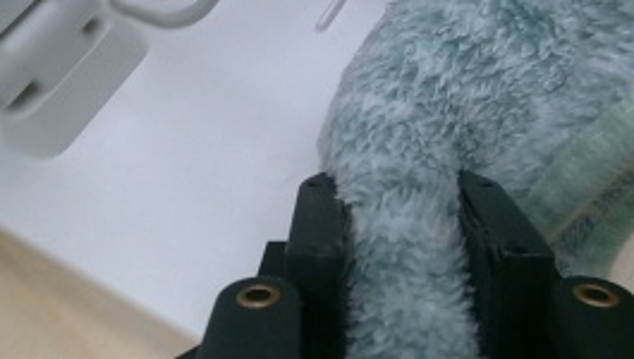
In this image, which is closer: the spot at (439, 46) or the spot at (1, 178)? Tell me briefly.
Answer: Should be the spot at (439, 46).
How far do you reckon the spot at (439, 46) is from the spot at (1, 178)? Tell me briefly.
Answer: Approximately 14.3 centimeters.
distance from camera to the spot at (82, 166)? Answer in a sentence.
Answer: The camera is 15.6 centimeters from the spot at (82, 166).
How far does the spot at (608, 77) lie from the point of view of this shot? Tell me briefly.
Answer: Maybe 8.1 centimeters.
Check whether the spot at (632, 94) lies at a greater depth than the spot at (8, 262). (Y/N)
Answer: N
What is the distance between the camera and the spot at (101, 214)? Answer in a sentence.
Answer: It's about 14.8 centimeters away.
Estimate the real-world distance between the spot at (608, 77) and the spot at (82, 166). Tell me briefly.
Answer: About 13.8 centimeters.
